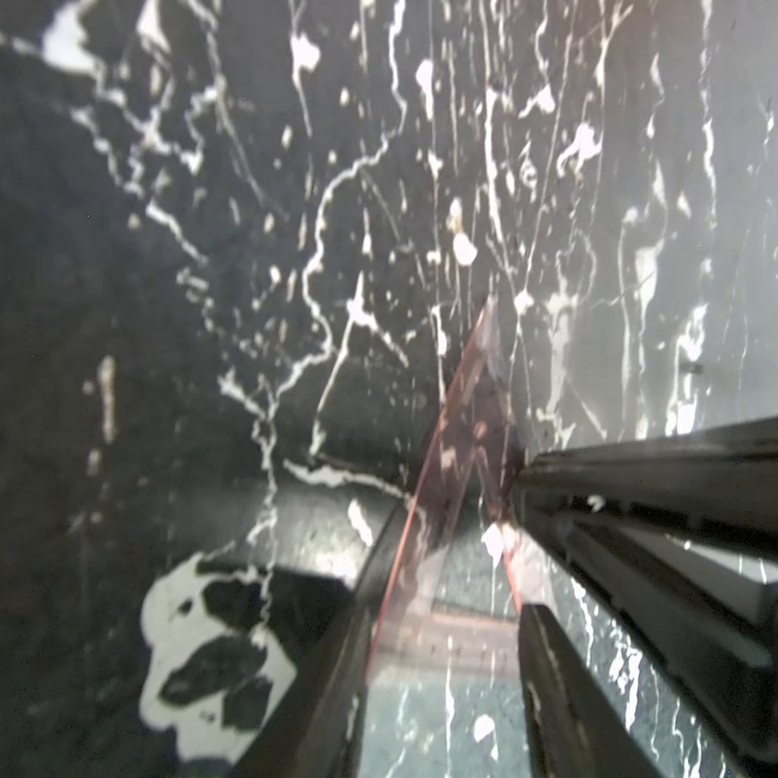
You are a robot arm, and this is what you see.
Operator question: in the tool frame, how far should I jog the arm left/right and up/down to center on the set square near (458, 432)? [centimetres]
You'd move 0.3cm right and 2.8cm up.

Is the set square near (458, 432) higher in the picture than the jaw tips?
Yes.

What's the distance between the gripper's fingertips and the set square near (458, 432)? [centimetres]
It's 4.1cm.

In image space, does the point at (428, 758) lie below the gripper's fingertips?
Yes.

